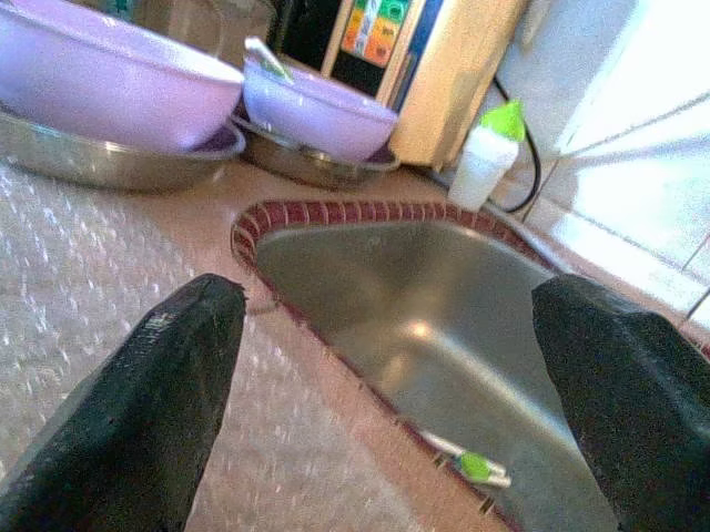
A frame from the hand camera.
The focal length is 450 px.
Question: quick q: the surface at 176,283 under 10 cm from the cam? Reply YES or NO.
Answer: NO

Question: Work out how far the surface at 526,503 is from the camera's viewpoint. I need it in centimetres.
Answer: about 36.3 cm

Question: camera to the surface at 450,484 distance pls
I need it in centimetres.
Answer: about 14.3 cm

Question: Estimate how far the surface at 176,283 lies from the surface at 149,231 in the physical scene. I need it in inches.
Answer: about 1.7 in

